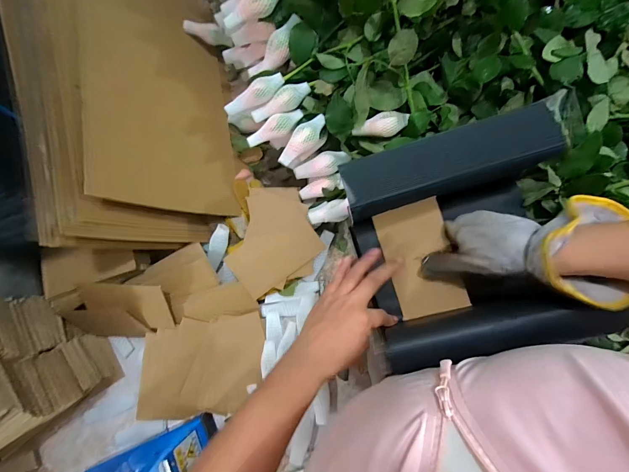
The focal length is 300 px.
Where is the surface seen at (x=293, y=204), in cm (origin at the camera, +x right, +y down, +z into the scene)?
(-3.2, -4.9, 47.6)

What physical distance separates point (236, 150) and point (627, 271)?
19.97 inches

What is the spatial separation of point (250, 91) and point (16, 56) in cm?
27.1

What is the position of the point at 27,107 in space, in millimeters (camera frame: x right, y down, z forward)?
(-323, -145, 344)

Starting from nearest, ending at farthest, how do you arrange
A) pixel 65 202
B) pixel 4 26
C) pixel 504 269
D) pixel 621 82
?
1. pixel 504 269
2. pixel 65 202
3. pixel 4 26
4. pixel 621 82

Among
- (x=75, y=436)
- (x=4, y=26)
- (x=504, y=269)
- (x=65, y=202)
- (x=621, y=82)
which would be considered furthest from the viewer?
(x=75, y=436)

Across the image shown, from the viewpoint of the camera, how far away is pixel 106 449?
0.49m

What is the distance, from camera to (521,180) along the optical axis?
38.7 centimetres

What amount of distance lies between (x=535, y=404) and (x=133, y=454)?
1.807 feet

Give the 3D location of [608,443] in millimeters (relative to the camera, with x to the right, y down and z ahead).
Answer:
(149, 105, 154)

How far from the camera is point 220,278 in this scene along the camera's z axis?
1.659 feet

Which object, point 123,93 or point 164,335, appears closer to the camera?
point 123,93

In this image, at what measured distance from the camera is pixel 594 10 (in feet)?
1.32

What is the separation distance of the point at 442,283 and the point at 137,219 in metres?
0.40

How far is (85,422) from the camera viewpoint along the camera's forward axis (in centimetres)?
51.0

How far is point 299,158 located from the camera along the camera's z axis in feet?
1.46

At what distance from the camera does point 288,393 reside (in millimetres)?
302

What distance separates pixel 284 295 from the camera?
47.2 cm

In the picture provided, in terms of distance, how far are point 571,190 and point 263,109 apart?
38.6 centimetres

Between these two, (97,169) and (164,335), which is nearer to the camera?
(97,169)

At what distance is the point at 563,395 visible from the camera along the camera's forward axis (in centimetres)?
18.1

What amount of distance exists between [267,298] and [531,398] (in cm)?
35.8

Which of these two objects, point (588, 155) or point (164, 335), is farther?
point (164, 335)
